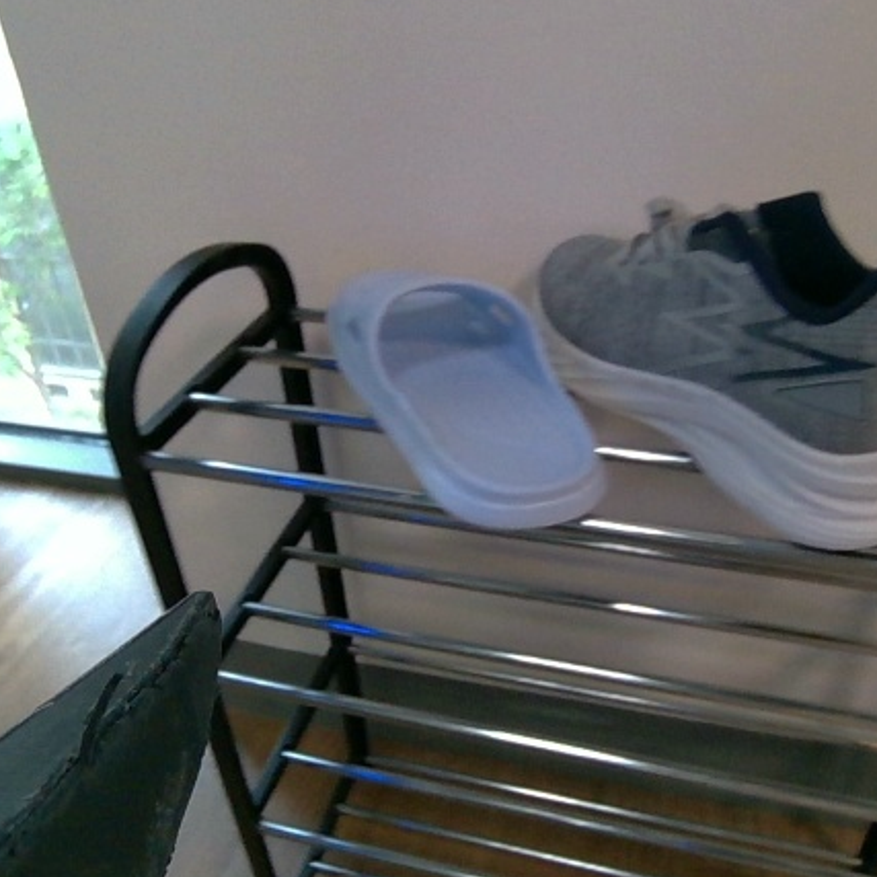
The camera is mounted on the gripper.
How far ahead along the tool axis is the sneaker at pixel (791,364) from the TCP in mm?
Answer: 217 mm
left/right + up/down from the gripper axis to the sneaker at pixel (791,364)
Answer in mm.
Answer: right by 108 mm and down by 66 mm
